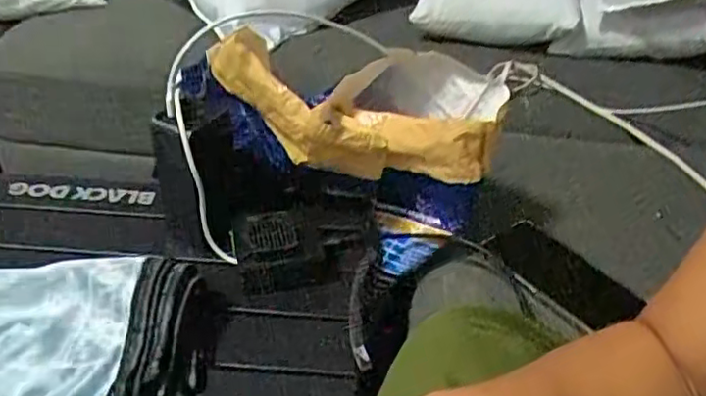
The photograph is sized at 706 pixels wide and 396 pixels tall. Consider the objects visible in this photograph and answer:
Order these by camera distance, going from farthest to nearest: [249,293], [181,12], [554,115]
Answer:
1. [181,12]
2. [554,115]
3. [249,293]

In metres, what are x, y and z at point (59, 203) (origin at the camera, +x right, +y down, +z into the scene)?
(-0.297, 0.005, 0.670)

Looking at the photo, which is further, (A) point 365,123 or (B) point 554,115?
(B) point 554,115

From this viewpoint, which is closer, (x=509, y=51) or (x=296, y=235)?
(x=296, y=235)

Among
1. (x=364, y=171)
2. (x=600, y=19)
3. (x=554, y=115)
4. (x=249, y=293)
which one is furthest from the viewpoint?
(x=600, y=19)

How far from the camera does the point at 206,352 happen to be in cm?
51.4

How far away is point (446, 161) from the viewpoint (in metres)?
0.608

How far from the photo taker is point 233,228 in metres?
0.575

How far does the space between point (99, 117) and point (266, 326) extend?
0.597 metres

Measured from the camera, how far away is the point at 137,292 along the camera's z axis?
1.690 ft

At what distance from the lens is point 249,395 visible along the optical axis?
0.501m

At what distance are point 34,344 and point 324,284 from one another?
0.234 m

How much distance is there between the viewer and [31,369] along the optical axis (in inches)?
18.48

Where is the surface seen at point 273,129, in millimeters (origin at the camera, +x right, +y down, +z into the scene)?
(-73, -62, 606)

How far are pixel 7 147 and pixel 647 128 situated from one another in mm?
974

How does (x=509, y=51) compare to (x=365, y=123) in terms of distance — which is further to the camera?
(x=509, y=51)

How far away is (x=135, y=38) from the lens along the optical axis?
123.1 centimetres

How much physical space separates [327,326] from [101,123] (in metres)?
0.629

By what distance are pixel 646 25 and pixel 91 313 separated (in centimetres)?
91.6

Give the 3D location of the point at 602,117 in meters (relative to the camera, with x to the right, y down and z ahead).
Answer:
(0.348, -0.113, 0.923)

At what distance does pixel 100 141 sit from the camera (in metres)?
1.053

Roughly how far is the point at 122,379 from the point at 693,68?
944mm

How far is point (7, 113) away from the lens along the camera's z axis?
0.993m
